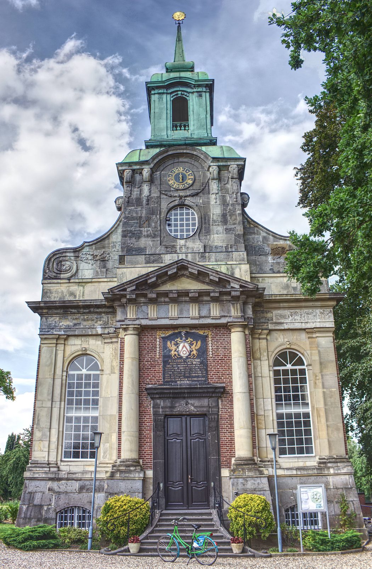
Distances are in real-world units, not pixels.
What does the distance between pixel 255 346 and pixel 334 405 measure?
2995mm

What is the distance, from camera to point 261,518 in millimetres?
13570

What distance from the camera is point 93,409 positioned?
55.6ft

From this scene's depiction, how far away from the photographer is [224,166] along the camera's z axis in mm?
19000

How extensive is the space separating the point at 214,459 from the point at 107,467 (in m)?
3.29

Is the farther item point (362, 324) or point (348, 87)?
point (362, 324)

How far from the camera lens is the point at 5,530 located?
14.1 meters

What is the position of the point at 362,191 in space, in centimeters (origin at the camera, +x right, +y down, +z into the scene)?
(359, -189, 1078)

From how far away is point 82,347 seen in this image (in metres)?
17.5

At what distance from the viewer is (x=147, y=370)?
16.5 meters

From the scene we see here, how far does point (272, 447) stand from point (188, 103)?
45.6ft

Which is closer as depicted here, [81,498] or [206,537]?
[206,537]

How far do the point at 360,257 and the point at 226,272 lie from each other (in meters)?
6.48

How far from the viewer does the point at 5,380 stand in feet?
66.7

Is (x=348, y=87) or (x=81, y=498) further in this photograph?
(x=81, y=498)

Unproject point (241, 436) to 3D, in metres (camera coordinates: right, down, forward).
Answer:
(1.63, 4.46, 15.55)

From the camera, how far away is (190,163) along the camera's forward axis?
19.2 m

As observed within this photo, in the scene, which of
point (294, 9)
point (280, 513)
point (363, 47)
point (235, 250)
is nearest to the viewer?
point (363, 47)

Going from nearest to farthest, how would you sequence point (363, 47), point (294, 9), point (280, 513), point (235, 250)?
point (363, 47) < point (294, 9) < point (280, 513) < point (235, 250)

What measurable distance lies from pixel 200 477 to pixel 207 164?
1053 centimetres

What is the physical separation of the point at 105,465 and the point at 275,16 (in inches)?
525

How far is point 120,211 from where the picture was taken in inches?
765

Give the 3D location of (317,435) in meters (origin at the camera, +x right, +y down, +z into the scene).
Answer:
(4.02, 4.62, 16.23)
